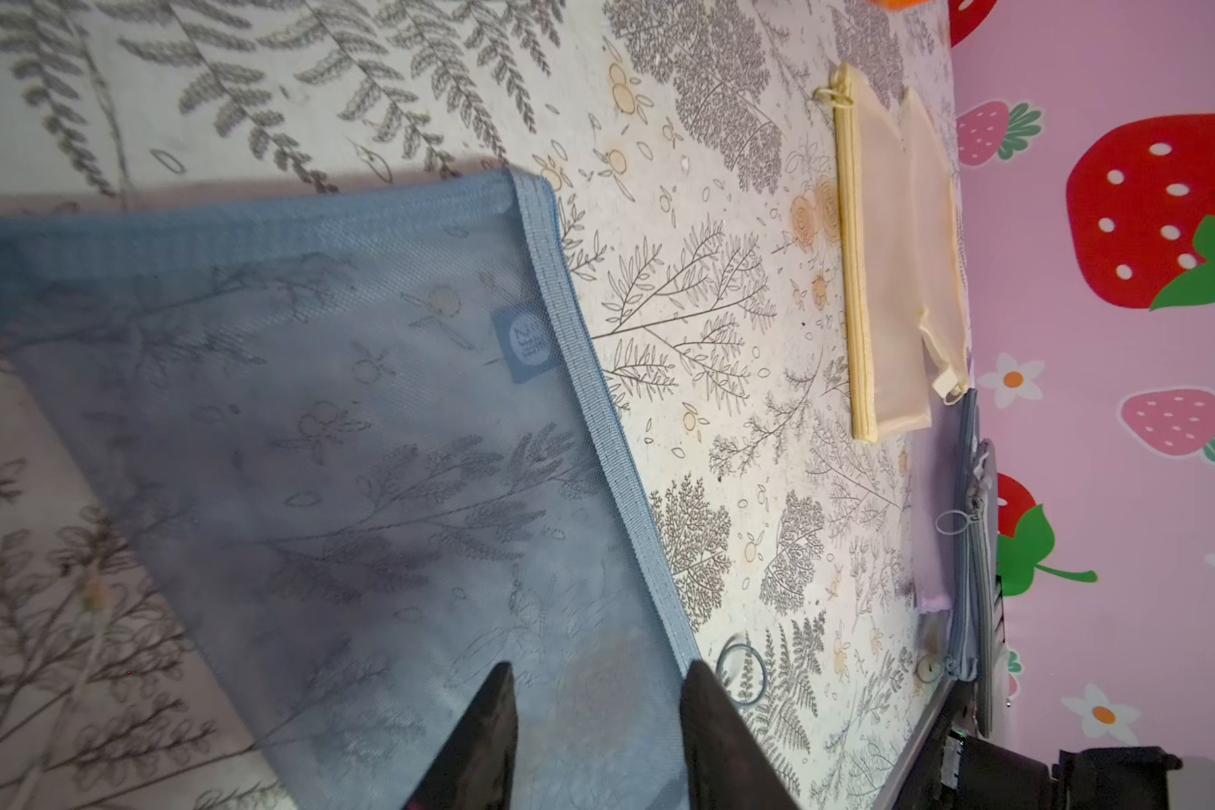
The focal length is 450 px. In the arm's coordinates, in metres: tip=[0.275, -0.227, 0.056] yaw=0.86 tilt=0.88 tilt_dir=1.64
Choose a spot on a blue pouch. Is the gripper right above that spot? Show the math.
Blue pouch: at (338, 435)
Spot straight below the gripper: (502, 621)
Gap right in the picture ≈ -0.043 m
Gap up in the picture ≈ 0.049 m
Picture right, in the arm's axes = (cos(yaw), sin(yaw)) = (cos(0.86), sin(0.86)) = (0.652, 0.758)
Picture up, in the arm's axes = (-sin(yaw), cos(yaw)) = (-0.758, 0.652)
Move = gap right × picture right + gap up × picture up = -0.043 × (0.652, 0.758) + 0.049 × (-0.758, 0.652) = (-0.065, -0.001) m
New position = tip + move = (0.275, -0.227) + (-0.065, -0.001) = (0.210, -0.228) m
Distance to move = √((-0.065)² + (-0.001)²) = 0.065 m
Lined up (within 0.02 m)? 0.065 ≥ 0.02, so no
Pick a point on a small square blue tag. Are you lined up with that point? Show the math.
Small square blue tag: at (528, 344)
Spot straight below the gripper: (502, 621)
Gap right in the picture ≈ 0.006 m
Gap up in the picture ≈ 0.078 m
Picture right, in the arm's axes = (cos(yaw), sin(yaw)) = (cos(0.86), sin(0.86)) = (0.652, 0.758)
Picture up, in the arm's axes = (-sin(yaw), cos(yaw)) = (-0.758, 0.652)
Move = gap right × picture right + gap up × picture up = 0.006 × (0.652, 0.758) + 0.078 × (-0.758, 0.652) = (-0.055, 0.055) m
New position = tip + move = (0.275, -0.227) + (-0.055, 0.055) = (0.220, -0.172) m
Distance to move = √((-0.055)² + 0.055²) = 0.078 m
Lined up (within 0.02 m)? 0.078 ≥ 0.02, so no
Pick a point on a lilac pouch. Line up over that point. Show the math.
Lilac pouch: at (927, 504)
Spot straight below the gripper: (502, 621)
Gap right in the picture ≈ 0.390 m
Gap up in the picture ≈ 0.013 m
Picture right, in the arm's axes = (cos(yaw), sin(yaw)) = (cos(0.86), sin(0.86)) = (0.652, 0.758)
Picture up, in the arm's axes = (-sin(yaw), cos(yaw)) = (-0.758, 0.652)
Move = gap right × picture right + gap up × picture up = 0.390 × (0.652, 0.758) + 0.013 × (-0.758, 0.652) = (0.244, 0.304) m
New position = tip + move = (0.275, -0.227) + (0.244, 0.304) = (0.519, 0.077) m
Distance to move = √(0.244² + 0.304²) = 0.390 m
Lined up to begin with (within 0.02 m)? 0.390 ≥ 0.02, so no
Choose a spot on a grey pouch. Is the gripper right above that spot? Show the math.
Grey pouch: at (966, 560)
Spot straight below the gripper: (502, 621)
Gap right in the picture ≈ 0.399 m
Gap up in the picture ≈ -0.028 m (measured in the arm's xy plane; from this camera angle, the point appears above the landing spot)
Picture right, in the arm's axes = (cos(yaw), sin(yaw)) = (cos(0.86), sin(0.86)) = (0.652, 0.758)
Picture up, in the arm's axes = (-sin(yaw), cos(yaw)) = (-0.758, 0.652)
Move = gap right × picture right + gap up × picture up = 0.399 × (0.652, 0.758) + (-0.028) × (-0.758, 0.652) = (0.281, 0.284) m
New position = tip + move = (0.275, -0.227) + (0.281, 0.284) = (0.556, 0.057) m
Distance to move = √(0.281² + 0.284²) = 0.400 m
Lined up (within 0.02 m)? 0.400 ≥ 0.02, so no
